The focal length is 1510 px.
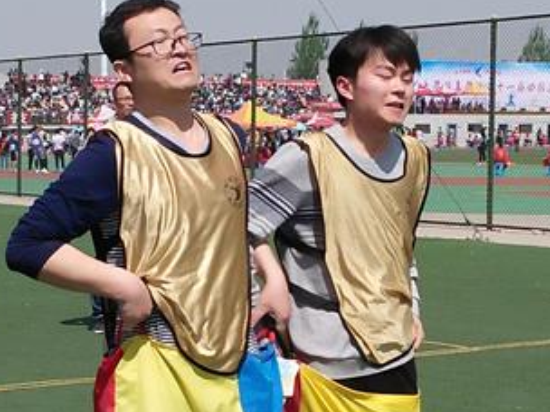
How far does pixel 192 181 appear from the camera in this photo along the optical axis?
3862 millimetres

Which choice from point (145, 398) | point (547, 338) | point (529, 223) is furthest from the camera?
point (529, 223)

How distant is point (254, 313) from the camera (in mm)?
4135

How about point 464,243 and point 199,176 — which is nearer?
point 199,176

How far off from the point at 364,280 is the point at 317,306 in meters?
0.16

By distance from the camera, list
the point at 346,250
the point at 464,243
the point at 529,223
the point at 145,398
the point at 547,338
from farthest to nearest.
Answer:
the point at 529,223 → the point at 464,243 → the point at 547,338 → the point at 346,250 → the point at 145,398

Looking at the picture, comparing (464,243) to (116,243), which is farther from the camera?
(464,243)

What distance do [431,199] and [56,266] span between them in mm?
27917

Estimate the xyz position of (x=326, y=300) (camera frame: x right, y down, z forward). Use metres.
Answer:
(0.15, 0.28, 4.39)

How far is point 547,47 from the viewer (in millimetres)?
26903

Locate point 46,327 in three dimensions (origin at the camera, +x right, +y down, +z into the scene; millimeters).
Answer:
(-1755, 936, 11507)

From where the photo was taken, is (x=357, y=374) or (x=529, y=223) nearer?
(x=357, y=374)

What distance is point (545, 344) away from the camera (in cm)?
1065

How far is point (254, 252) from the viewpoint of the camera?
432cm

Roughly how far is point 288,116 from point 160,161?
3212cm

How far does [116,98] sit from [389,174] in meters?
5.58

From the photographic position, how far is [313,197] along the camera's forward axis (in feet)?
14.5

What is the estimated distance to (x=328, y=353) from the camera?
4318 mm

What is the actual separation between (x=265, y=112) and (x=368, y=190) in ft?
87.8

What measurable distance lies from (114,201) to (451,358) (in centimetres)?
645

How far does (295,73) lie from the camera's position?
30.0 meters

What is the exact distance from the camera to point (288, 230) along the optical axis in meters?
4.47

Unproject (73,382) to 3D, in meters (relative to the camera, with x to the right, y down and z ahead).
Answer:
(-1.22, 1.07, 9.07)
